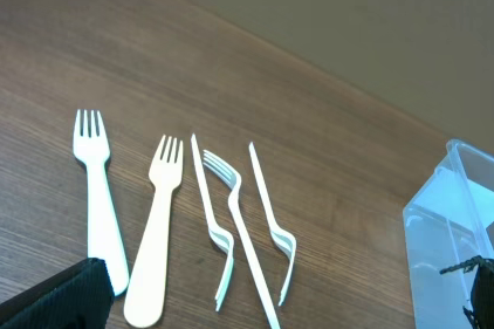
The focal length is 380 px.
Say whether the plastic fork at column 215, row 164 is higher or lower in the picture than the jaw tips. higher
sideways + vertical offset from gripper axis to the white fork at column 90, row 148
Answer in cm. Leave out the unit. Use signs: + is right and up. -15.8, -6.2
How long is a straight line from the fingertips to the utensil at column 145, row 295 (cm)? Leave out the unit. 17.6
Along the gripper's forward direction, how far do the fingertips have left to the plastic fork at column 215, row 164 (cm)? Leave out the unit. 23.1
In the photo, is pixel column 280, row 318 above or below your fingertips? below
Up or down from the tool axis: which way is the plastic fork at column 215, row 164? down
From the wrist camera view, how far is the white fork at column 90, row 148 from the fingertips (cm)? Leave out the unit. 25.7
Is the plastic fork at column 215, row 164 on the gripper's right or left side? left
